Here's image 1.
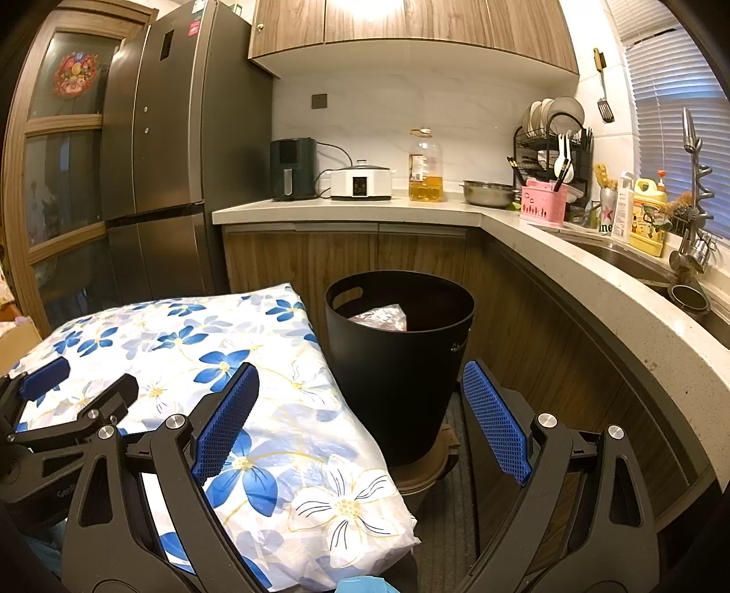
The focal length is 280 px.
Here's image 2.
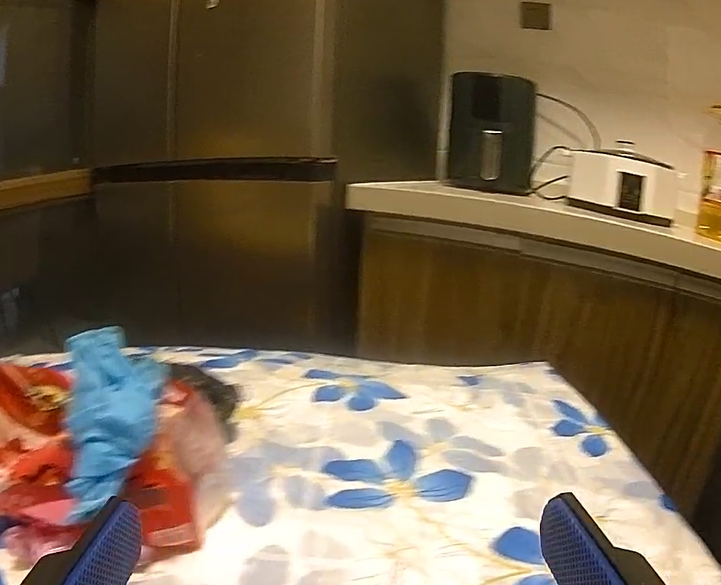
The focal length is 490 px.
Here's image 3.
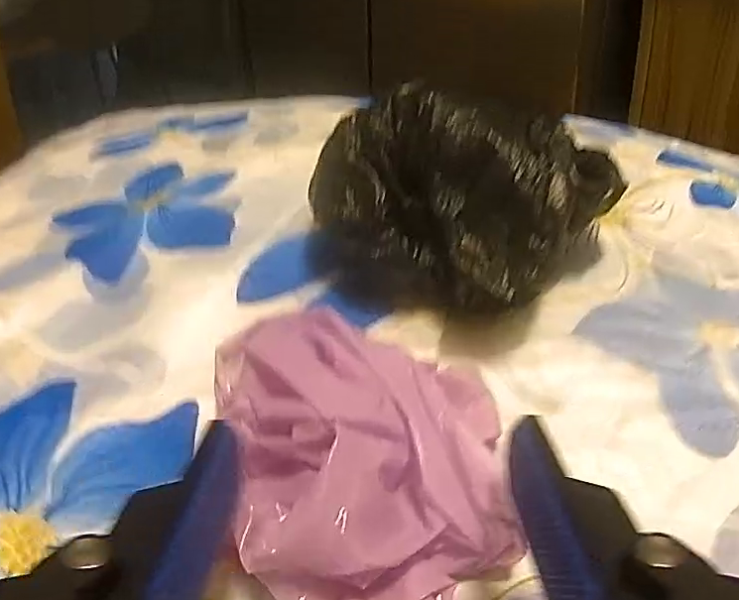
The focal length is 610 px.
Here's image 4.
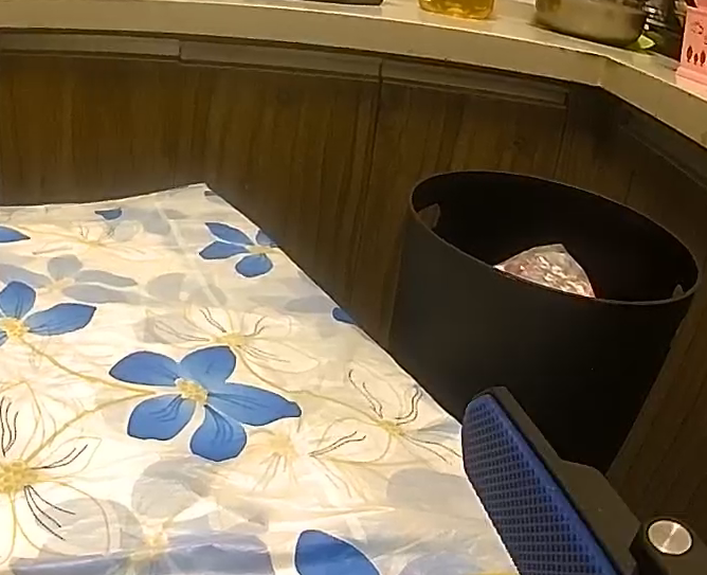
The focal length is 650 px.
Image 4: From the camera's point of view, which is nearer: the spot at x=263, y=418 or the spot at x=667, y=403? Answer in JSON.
{"value": "spot at x=263, y=418"}

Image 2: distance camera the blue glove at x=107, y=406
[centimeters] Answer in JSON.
{"value_cm": 20.8}

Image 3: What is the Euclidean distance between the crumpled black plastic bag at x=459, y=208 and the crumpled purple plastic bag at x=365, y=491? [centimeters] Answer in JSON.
{"value_cm": 10.0}

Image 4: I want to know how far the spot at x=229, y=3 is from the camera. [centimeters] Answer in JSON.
{"value_cm": 84.2}

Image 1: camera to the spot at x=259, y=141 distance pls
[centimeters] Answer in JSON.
{"value_cm": 120.8}

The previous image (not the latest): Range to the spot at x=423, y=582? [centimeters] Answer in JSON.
{"value_cm": 12.1}

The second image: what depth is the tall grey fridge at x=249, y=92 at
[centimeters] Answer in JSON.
{"value_cm": 86.0}

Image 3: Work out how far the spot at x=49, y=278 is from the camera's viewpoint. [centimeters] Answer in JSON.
{"value_cm": 22.4}

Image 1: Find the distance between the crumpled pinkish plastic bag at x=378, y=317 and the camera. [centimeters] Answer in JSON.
{"value_cm": 36.3}

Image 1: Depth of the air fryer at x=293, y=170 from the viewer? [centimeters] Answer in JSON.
{"value_cm": 115.4}

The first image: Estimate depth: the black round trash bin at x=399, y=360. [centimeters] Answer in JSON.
{"value_cm": 32.2}

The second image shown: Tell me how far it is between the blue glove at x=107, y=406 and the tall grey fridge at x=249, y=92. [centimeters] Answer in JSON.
{"value_cm": 79.2}

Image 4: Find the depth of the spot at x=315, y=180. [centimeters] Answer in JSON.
{"value_cm": 98.1}

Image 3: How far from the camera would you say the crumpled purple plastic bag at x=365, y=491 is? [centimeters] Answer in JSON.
{"value_cm": 12.1}

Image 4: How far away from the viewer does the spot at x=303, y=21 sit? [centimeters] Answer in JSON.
{"value_cm": 85.6}

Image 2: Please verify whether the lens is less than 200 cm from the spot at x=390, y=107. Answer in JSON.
{"value": true}

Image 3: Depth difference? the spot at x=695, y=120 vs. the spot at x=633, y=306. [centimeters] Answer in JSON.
{"value_cm": 53.3}

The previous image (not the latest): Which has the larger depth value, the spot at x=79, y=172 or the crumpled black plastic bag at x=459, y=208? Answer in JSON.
{"value": "spot at x=79, y=172"}

